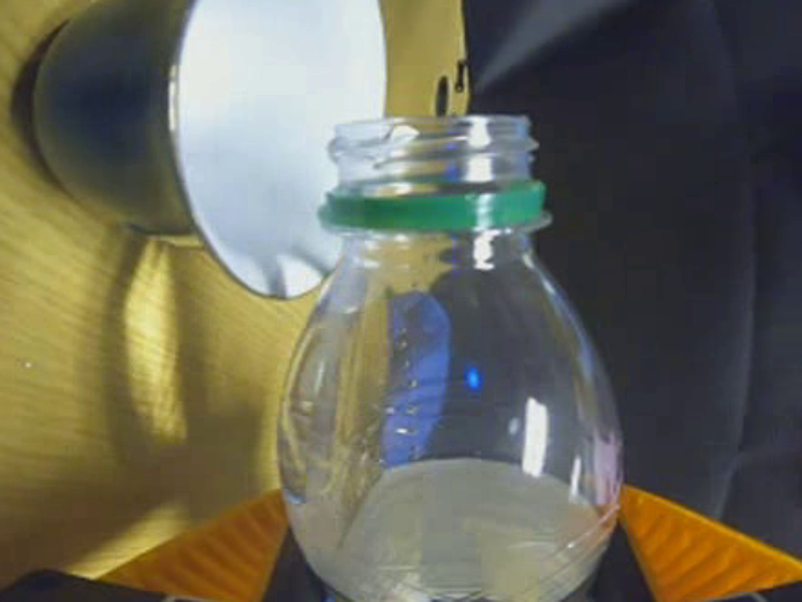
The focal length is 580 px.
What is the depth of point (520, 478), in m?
0.087
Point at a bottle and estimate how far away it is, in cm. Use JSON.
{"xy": [447, 398], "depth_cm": 8.5}
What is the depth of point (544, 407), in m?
0.088
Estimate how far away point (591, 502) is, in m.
0.093
